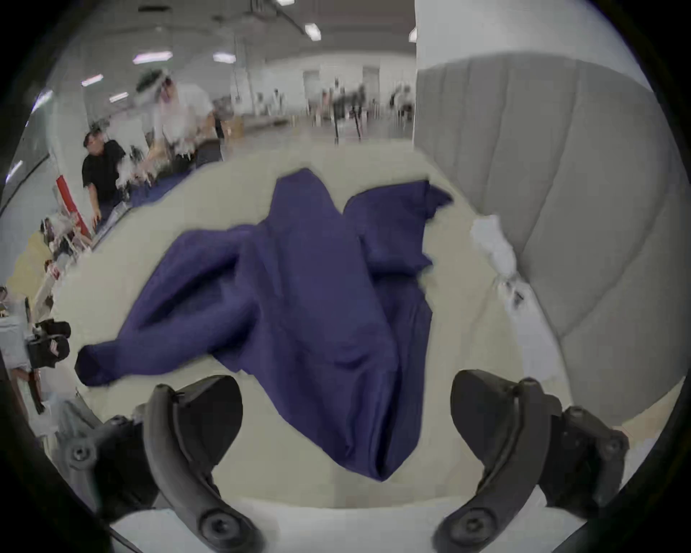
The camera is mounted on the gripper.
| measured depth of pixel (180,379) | 185 mm |
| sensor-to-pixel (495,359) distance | 189 mm |
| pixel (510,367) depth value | 178 mm |
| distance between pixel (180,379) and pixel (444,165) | 779 mm |
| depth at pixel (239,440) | 148 mm |
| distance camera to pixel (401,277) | 271 mm |
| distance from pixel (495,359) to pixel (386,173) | 536 mm |
